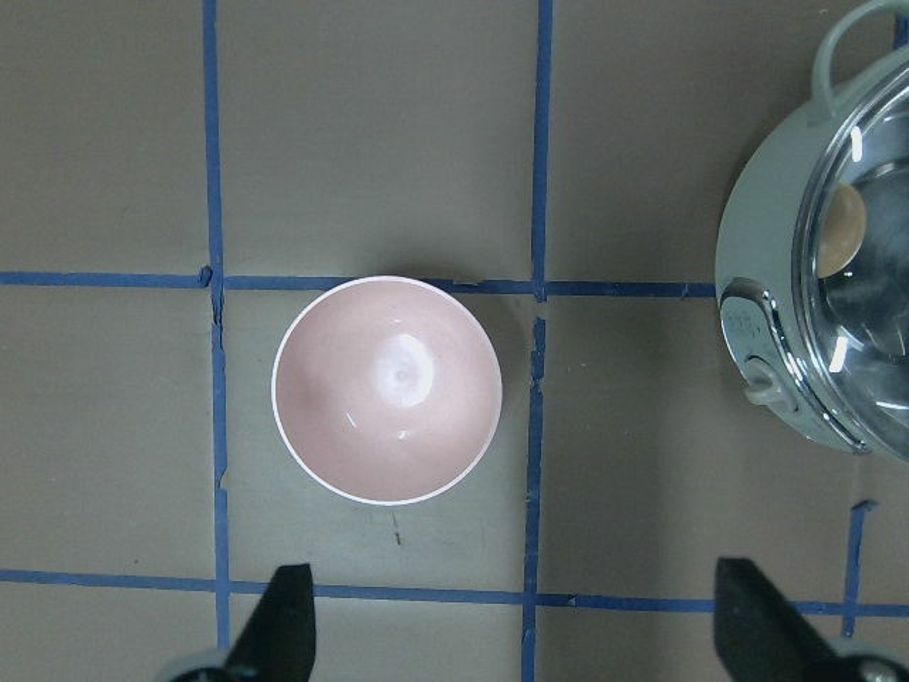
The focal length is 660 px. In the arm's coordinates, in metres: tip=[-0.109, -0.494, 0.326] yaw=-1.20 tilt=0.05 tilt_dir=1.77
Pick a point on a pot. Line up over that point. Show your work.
Pot: at (813, 247)
Spot straight below the gripper: (499, 393)
Error right in the image: about 0.165 m
Error up in the image: about 0.087 m
Image right, in the arm's axes = (cos(yaw), sin(yaw)) = (cos(-1.20), sin(-1.20)) = (0.362, -0.932)
Image up, in the arm's axes = (-sin(yaw), cos(yaw)) = (0.932, 0.362)
Move = error right * image right + error up * image up = 0.165 * (0.362, -0.932) + 0.087 * (0.932, 0.362) = (0.141, -0.122) m
New position = tip + move = (-0.109, -0.494) + (0.141, -0.122) = (0.032, -0.616) m
Distance to move = sqrt(0.141^2 + (-0.122)^2) = 0.186 m
Lined up already (within 0.02 m)? 0.186 >= 0.02, so no
